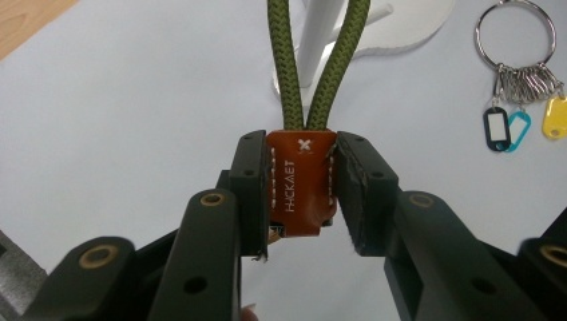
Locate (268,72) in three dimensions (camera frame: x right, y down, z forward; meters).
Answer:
(-0.016, -0.090, 0.297)

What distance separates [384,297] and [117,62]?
354 millimetres

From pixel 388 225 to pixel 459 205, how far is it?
26.8cm

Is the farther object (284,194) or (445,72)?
(445,72)

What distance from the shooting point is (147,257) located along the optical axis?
67 mm

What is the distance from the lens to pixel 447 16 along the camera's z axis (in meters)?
0.31

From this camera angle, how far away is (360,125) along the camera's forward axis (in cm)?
29.7

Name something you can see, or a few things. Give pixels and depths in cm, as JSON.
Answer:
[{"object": "stand", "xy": [320, 40], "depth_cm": 20.0}]

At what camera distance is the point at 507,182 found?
0.988ft

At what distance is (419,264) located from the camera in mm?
61

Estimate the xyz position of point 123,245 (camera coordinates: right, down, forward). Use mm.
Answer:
(-34, 18, 62)

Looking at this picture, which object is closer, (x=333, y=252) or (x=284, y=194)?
(x=284, y=194)

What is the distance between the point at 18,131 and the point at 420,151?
39.8cm

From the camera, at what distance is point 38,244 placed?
268 millimetres

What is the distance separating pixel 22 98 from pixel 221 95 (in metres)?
0.19

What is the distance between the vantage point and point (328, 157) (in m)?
0.10

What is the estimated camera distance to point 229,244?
0.197ft

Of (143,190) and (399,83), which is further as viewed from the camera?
(399,83)
